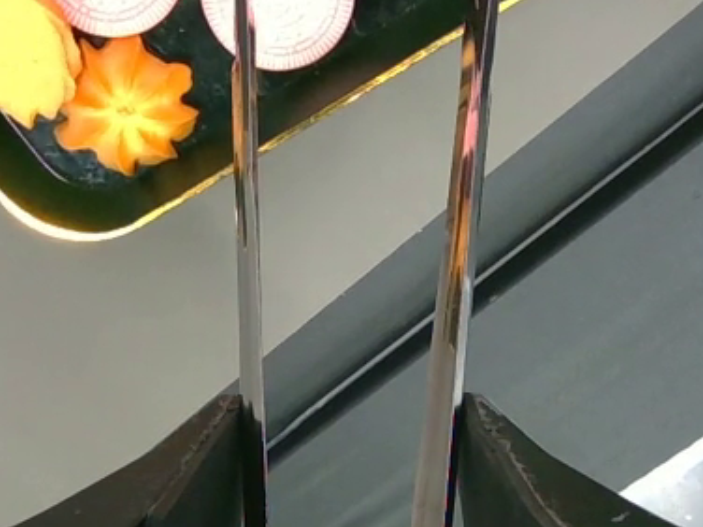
depth of the point at (116, 144)
Report lengths in mm. approximately 227 mm
Distance from the point at (690, 481) to the point at (171, 397) in mm? approximately 231 mm
From the camera, how far is the point at (171, 397) in mm? approximately 284 mm
how far apart the point at (382, 238) and the point at (361, 141)
Report lengths in mm. approximately 36 mm
I'd like the distance from the camera to the point at (574, 17). Report lengths in mm. approximately 241 mm
The point at (361, 141) closer than the point at (690, 481)? yes
